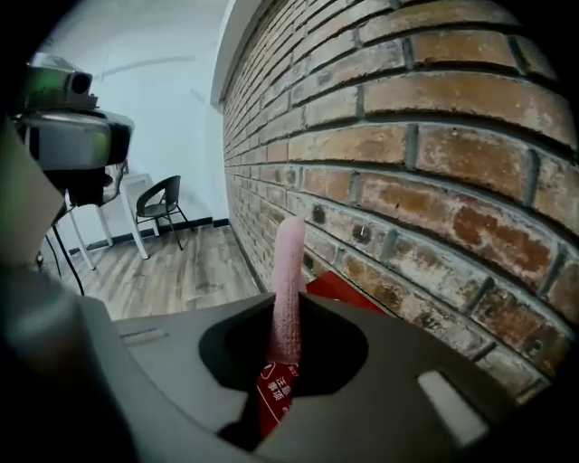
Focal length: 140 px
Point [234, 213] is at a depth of 45 in.
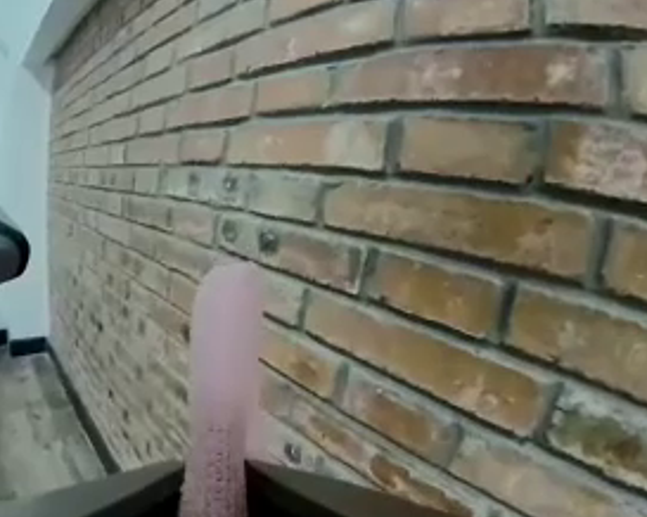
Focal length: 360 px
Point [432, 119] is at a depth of 12 in.
